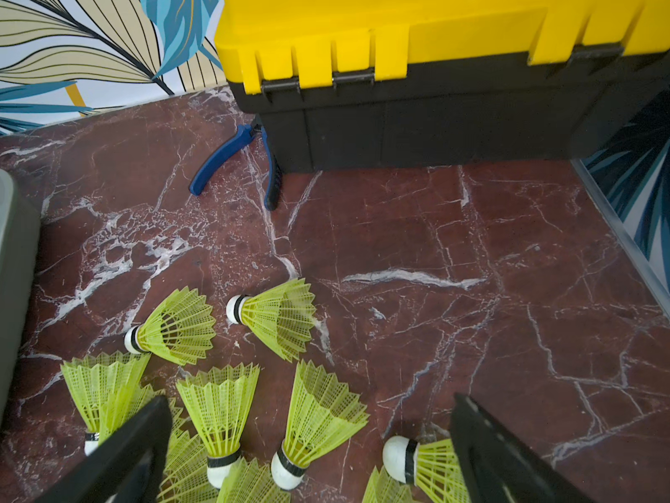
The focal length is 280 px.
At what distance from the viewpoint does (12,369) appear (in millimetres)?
256

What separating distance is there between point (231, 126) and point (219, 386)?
32.2 centimetres

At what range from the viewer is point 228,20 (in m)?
0.197

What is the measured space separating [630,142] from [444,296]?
252mm

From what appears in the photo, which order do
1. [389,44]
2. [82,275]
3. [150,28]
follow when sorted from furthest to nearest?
1. [150,28]
2. [82,275]
3. [389,44]

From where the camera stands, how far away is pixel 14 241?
0.899ft

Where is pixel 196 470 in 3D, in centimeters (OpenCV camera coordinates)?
(-11.4, 16.6, 22.2)

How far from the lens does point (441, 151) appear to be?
30.5cm

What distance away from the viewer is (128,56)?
0.396m

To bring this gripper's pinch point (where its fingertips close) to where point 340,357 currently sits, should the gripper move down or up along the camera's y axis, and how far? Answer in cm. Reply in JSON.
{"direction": "down", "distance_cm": 3.9}

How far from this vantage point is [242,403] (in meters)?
0.218

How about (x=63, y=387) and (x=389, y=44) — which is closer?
(x=389, y=44)

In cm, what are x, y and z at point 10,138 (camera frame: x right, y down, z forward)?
(-54.5, -17.6, 42.0)

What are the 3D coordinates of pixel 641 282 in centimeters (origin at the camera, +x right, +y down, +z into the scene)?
(26.0, 2.4, 26.8)

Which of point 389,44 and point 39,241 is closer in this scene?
point 389,44

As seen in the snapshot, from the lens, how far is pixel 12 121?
43.5 cm

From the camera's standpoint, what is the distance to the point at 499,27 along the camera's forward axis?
18.9 cm

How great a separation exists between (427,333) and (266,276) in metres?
0.163

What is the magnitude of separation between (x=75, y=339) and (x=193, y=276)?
136 mm

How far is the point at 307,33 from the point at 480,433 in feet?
0.737

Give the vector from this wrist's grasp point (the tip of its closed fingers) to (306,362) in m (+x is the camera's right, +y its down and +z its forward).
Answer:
(-0.019, 0.044, 0.160)

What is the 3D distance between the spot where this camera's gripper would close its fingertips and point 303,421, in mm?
115

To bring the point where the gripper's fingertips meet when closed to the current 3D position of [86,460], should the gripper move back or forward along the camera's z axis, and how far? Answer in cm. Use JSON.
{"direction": "back", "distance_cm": 3.3}

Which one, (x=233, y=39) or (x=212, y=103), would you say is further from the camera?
(x=212, y=103)

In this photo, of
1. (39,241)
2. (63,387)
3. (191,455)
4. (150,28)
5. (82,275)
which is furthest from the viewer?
(150,28)

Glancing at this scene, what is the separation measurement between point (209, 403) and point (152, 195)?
26.8 cm

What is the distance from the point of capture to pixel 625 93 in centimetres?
24.2
